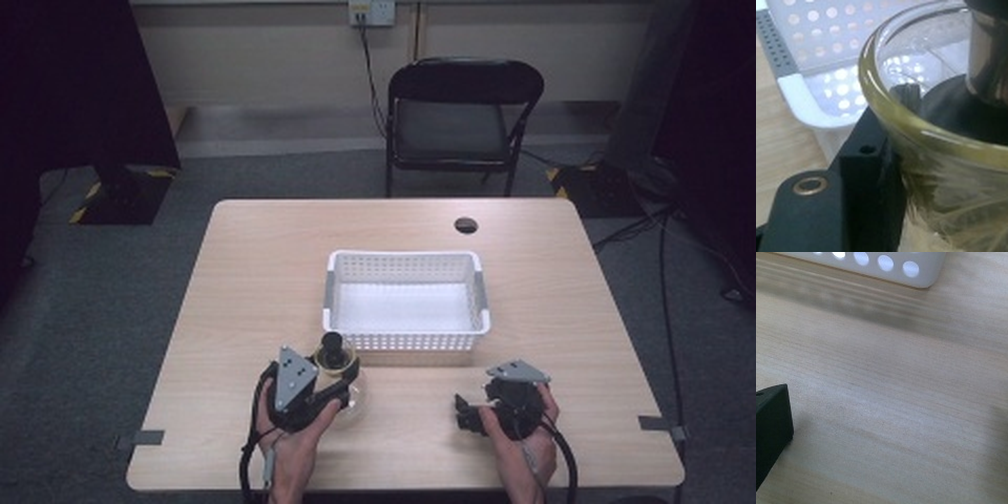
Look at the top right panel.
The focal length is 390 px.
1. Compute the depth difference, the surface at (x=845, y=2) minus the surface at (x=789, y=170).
Just about 5.0 centimetres.
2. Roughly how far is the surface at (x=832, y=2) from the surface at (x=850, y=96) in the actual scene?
7.2 centimetres or so.
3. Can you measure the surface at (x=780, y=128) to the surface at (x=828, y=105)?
Estimated: 3.5 centimetres.
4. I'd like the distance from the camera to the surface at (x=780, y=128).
28.0 centimetres or so.
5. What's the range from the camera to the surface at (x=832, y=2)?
29.8 centimetres from the camera.
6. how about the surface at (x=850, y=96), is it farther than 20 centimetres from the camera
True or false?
True.
